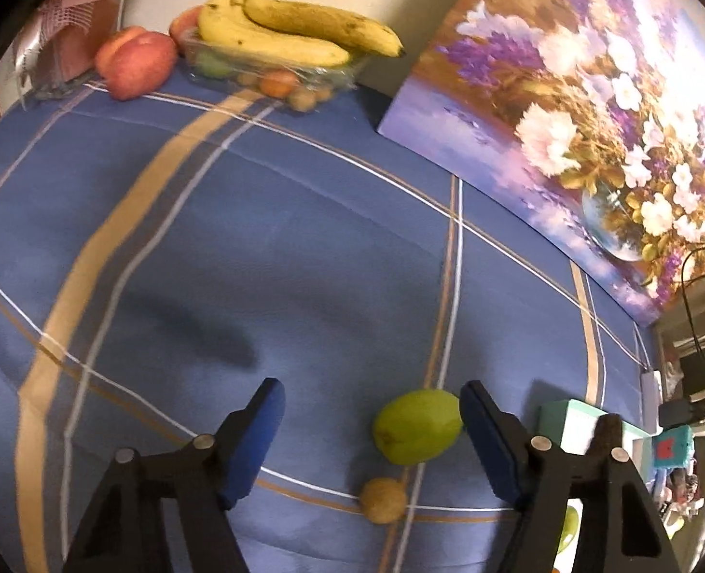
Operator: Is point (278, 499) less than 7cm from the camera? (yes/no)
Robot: No
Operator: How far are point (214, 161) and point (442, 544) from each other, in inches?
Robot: Just about 12.1in.
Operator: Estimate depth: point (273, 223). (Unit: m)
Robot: Around 0.183m.
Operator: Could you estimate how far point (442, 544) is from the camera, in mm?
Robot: Roughly 130mm.
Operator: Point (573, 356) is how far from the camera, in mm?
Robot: Estimated at 233mm.
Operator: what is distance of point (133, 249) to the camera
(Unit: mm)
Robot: About 143mm from the camera.
